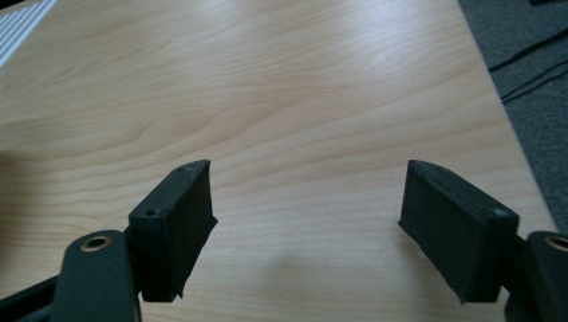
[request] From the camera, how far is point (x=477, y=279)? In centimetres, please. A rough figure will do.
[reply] Estimated at 7 centimetres.
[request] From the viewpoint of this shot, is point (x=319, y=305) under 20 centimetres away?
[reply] Yes.
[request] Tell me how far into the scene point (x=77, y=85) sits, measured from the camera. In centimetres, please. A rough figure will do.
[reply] About 27 centimetres from the camera.
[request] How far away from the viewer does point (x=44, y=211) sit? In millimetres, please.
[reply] It's 188 millimetres away.
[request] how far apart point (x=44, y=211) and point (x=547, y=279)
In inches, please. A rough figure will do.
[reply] Around 10 inches.
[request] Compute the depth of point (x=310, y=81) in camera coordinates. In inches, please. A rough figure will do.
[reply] I'd say 7 inches.
